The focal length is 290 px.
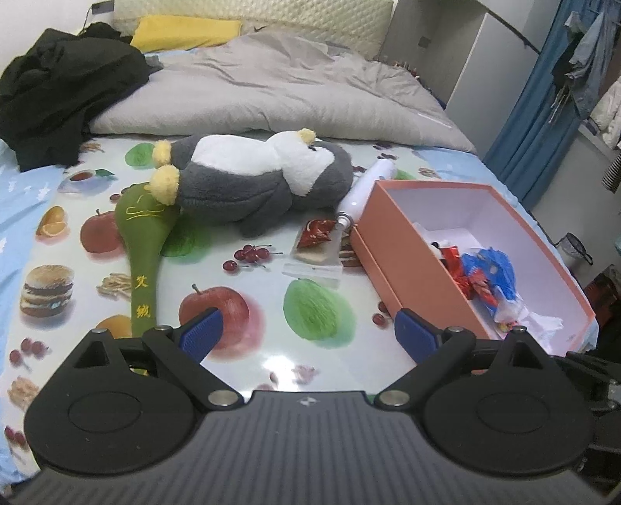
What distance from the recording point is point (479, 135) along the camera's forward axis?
1987 millimetres

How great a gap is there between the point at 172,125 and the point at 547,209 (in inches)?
102.74

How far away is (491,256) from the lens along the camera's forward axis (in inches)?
17.06

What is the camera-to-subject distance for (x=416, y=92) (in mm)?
1145

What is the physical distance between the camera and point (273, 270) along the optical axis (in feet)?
1.302

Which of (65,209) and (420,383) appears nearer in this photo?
(420,383)

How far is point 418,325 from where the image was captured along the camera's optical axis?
0.113 meters

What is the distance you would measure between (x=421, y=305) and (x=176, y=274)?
311 millimetres

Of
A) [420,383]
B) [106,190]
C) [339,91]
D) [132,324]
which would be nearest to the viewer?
[420,383]

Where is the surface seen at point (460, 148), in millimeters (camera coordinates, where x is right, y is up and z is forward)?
(554, 354, 927)

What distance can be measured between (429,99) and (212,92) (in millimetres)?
994

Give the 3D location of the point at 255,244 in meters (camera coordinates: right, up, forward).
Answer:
(-0.080, 0.000, 0.421)

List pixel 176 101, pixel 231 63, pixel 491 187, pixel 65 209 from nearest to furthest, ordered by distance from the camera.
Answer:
pixel 65 209, pixel 491 187, pixel 176 101, pixel 231 63

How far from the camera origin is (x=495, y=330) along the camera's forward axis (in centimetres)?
39.0

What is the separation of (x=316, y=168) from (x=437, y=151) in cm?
61.3

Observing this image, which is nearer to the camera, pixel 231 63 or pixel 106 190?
pixel 106 190

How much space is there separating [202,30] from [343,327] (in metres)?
1.694

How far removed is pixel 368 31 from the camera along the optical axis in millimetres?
1567

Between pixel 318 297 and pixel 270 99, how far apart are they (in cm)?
48.1

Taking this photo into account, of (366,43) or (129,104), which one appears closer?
(129,104)

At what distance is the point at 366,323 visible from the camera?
0.369m

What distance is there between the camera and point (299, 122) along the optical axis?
2.049ft

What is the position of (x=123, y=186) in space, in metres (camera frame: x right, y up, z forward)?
(-0.330, 0.103, 0.430)
